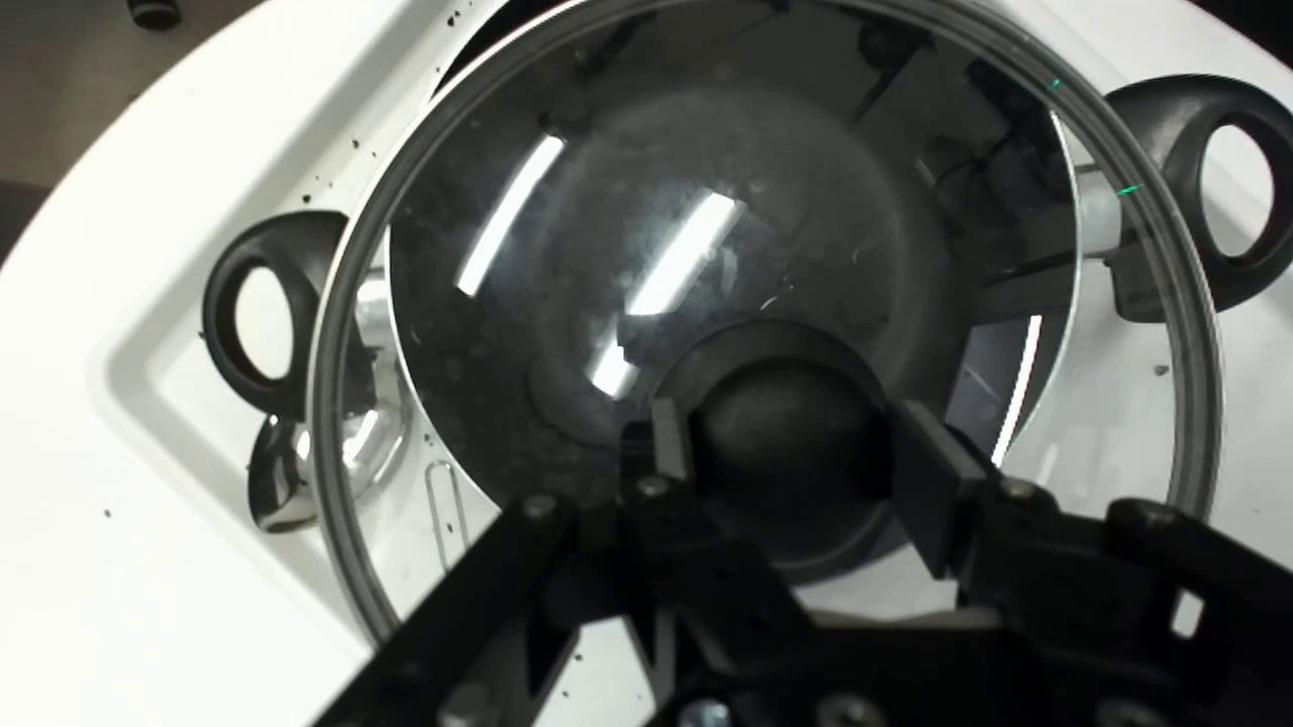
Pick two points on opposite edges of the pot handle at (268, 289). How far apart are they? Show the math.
True size ≈ 7.4 cm
Edge pixels: (245, 399), (285, 214)
Size in pixels = √((285 - 245)² + (399 - 214)²) = 189 px
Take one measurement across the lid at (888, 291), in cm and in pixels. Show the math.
True size ≈ 25.7 cm
Edge pixels: (316, 330), (1197, 270)
Size in pixels = √((1197 - 316)² + (330 - 270)²) = 883 px
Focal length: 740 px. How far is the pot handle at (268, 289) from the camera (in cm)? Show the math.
Depth = focal length × true size / size in pixels = 740 × 7.4 / 189 = 29.0 cm
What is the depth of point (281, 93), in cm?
41.4
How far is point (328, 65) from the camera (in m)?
0.410
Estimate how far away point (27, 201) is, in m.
1.206
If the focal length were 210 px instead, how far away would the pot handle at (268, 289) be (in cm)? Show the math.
Depth = focal length × true size / size in pixels = 210 × 7.4 / 189 = 8.2 cm
